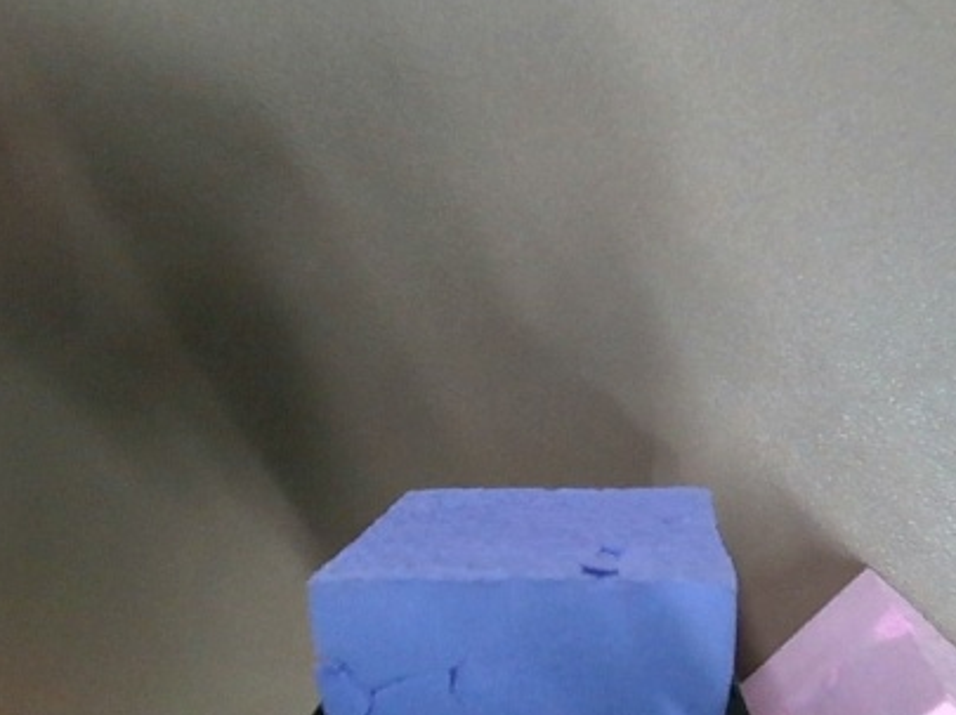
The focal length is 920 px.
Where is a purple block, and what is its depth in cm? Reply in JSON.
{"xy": [525, 647], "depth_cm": 12.0}
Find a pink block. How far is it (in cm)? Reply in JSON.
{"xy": [869, 685], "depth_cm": 16.2}
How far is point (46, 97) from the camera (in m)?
0.201
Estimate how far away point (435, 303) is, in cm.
20.0
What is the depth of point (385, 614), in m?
0.121
